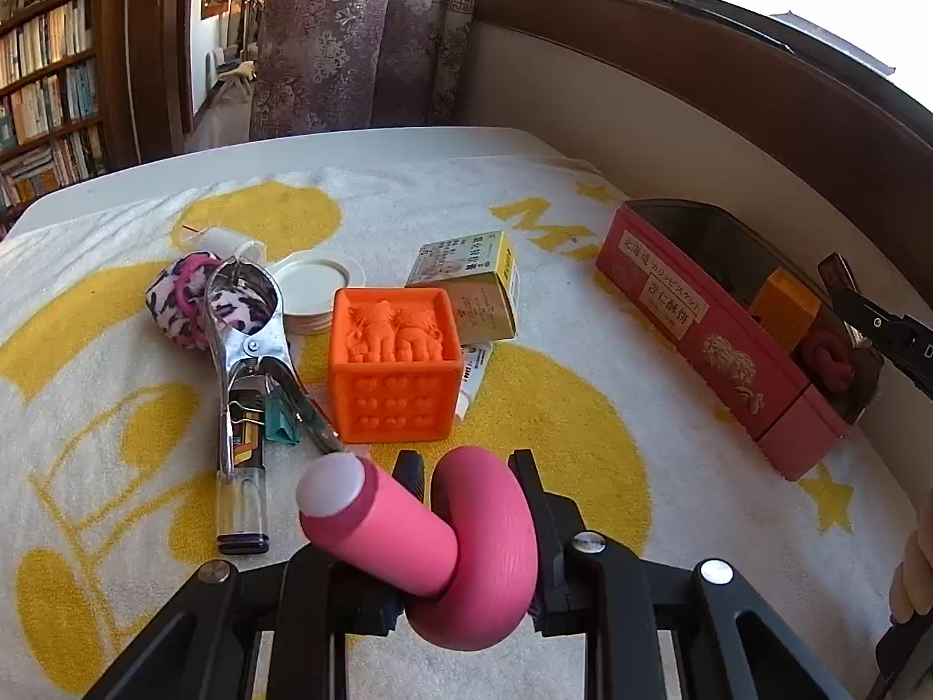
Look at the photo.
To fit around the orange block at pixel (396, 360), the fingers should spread 51 mm.
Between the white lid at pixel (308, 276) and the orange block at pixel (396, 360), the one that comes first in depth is the orange block.
